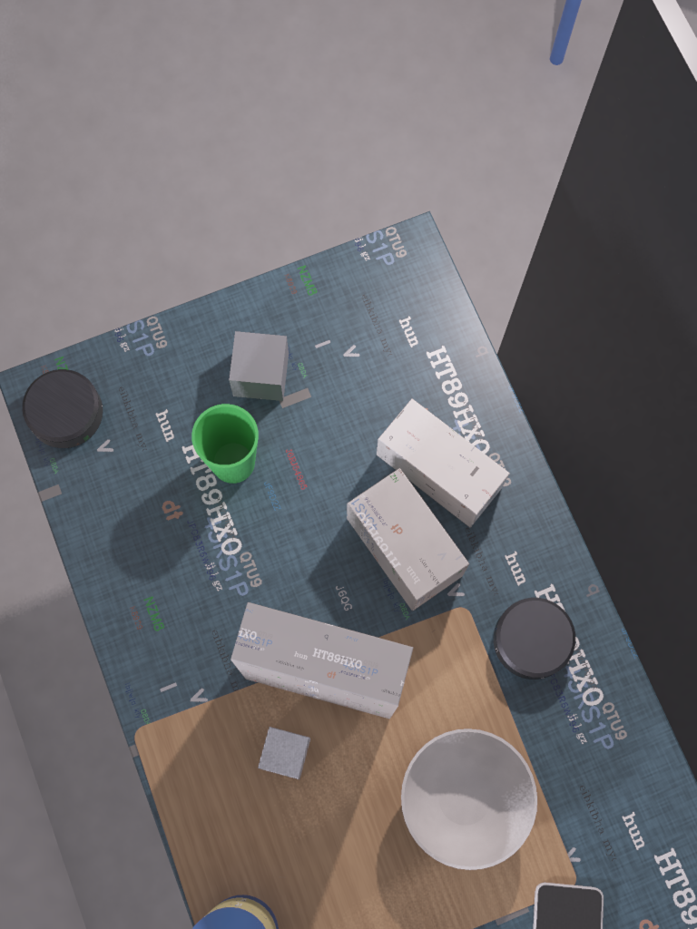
Question: between the spot at (177,161) and the bowl near (469,799) which is further from camera
Reply in plain English.
Answer: The more distant is the spot at (177,161).

Question: between the spot at (27,515) and the box near (406,539) which is further from camera
Reply in plain English.
Answer: The more distant is the spot at (27,515).

Question: between the spot at (489,821) and the spot at (6,634) which is further from camera
Reply in plain English.
Answer: The more distant is the spot at (6,634).

Question: Depth reading at the can near (63,408) in m? Reply in plain English.
Answer: Maybe 1.39 meters.

Question: please estimate depth for the spot at (390,712)
In m, please. Reply in plain English.
Answer: It's roughly 1.25 meters from the lens.

Question: please estimate depth for the spot at (269,387)
In m, please. Reply in plain English.
Answer: I'd estimate 1.39 meters.

